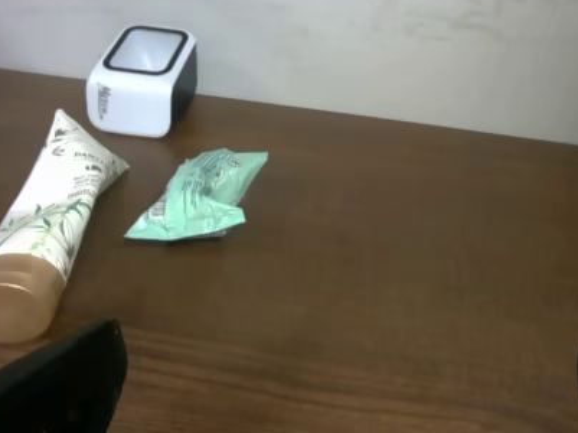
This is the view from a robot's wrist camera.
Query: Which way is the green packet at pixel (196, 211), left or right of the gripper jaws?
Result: left
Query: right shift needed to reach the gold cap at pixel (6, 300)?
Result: no
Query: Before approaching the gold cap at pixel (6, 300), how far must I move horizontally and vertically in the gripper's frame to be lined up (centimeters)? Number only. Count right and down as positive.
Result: -19.8, 10.7
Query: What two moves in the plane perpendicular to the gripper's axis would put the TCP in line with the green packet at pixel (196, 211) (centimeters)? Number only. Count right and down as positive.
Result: -11.7, 10.1
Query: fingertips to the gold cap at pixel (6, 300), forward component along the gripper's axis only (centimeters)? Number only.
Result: 13.7
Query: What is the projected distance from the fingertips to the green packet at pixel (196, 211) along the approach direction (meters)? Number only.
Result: 0.234
